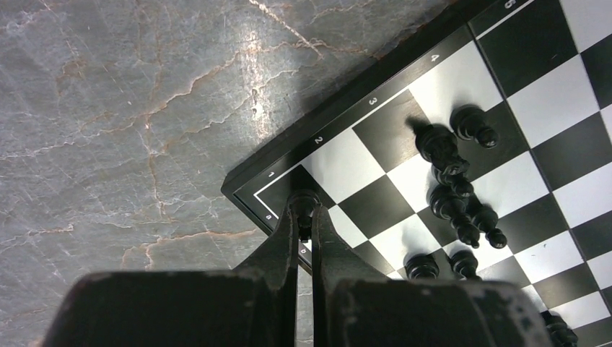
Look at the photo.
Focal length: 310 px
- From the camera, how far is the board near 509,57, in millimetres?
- The camera sees the board near 509,57 at a depth of 134 millimetres.
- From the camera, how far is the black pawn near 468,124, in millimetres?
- The camera sees the black pawn near 468,124 at a depth of 141 millimetres.
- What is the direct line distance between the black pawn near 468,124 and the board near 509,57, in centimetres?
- Going straight from the black pawn near 468,124 to the board near 509,57 covers 3.2 centimetres.
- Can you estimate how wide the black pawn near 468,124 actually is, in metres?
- The real-world width of the black pawn near 468,124 is close to 0.012 metres.
